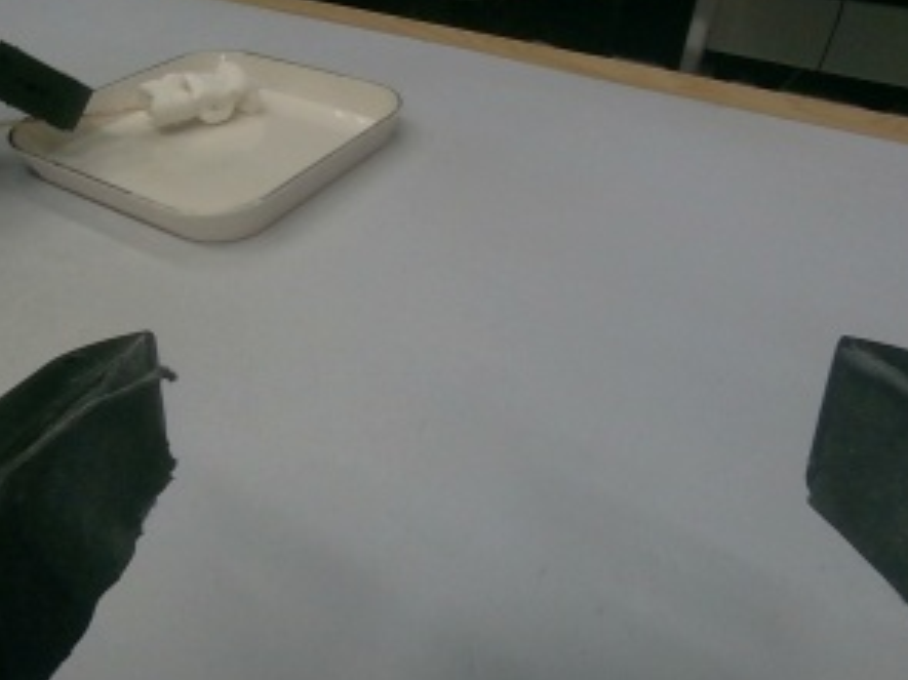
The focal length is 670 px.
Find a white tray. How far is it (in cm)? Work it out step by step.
Location: (198, 176)
Endpoints: (13, 146), (377, 146)
Span in pixels = 377 − 13 = 364 px
Real span ≈ 17.2 cm
Distance = focal length × real span / span in pixels = 670 × 17.2 / 364 = 31.7 cm
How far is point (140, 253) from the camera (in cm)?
27.2
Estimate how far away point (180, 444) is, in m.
0.20
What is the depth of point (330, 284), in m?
0.26
